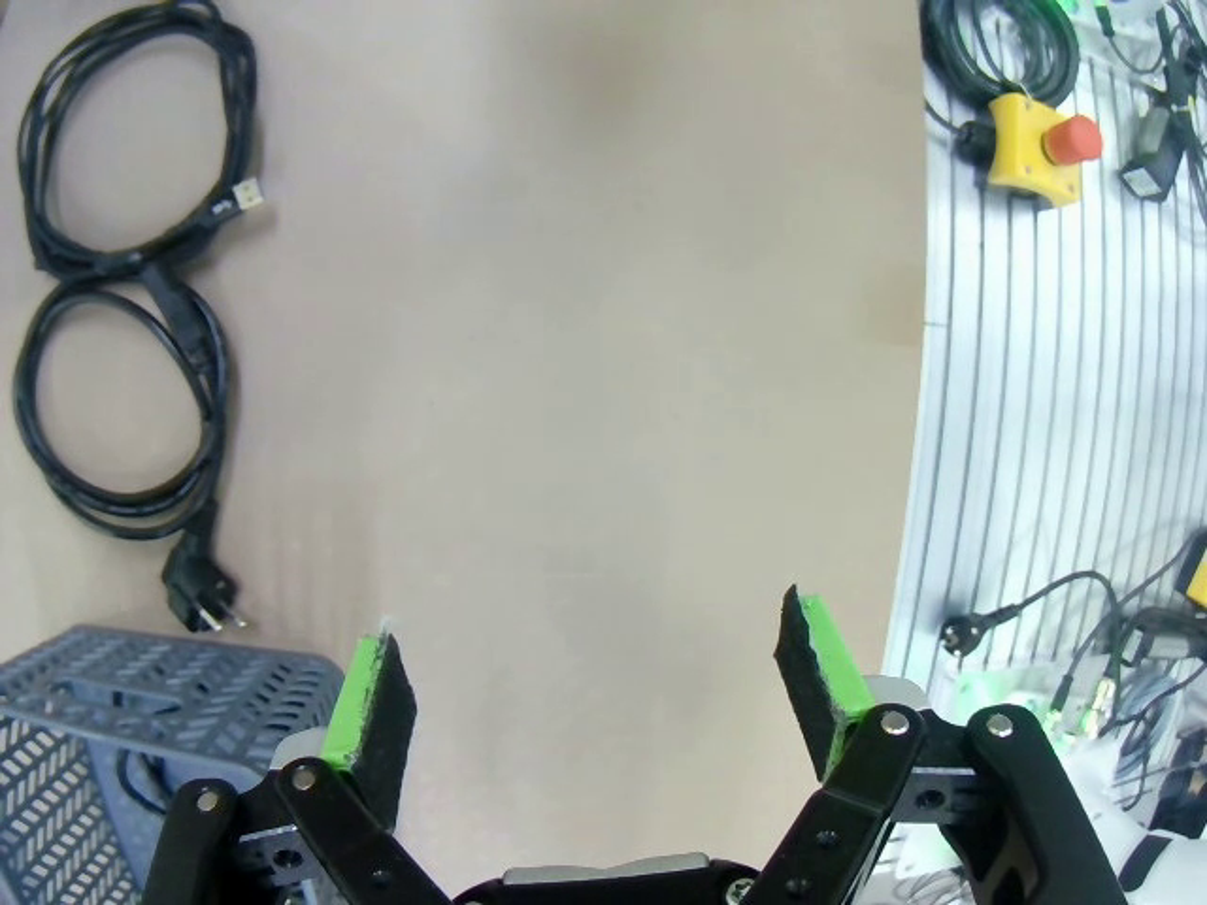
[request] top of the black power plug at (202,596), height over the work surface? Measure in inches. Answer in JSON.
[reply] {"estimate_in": 1.2}
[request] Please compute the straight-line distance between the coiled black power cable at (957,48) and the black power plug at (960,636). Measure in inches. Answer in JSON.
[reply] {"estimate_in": 18.9}
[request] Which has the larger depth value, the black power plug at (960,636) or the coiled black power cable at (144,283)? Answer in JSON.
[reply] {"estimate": "black power plug"}
